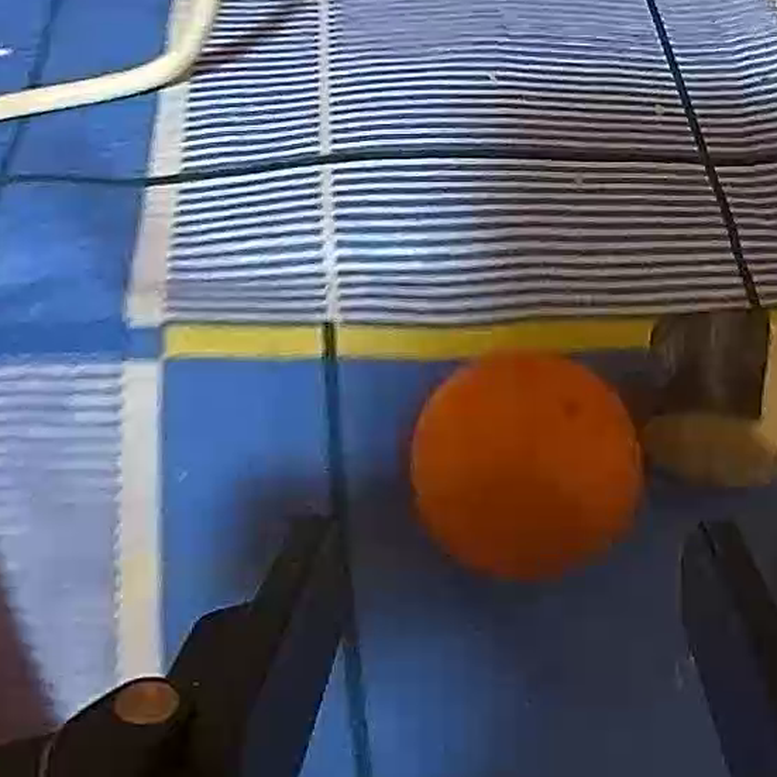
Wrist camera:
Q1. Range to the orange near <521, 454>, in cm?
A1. 13.2 cm

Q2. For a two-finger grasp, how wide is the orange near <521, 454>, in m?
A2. 0.038 m

